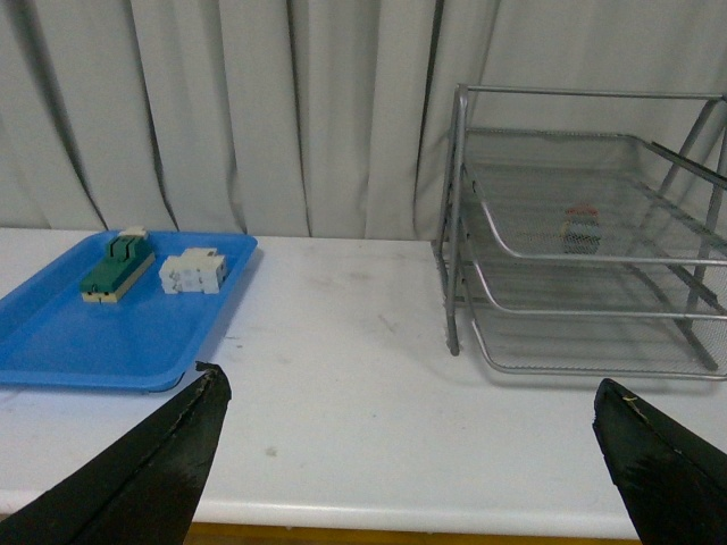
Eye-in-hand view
- In this wrist-cam shot, is the rack located at (520, 244) on the left or the right side of the fingers?
- right
- From where this photo was taken, how far away is the rack located at (520, 244) in cm?
- approx. 38.6 cm
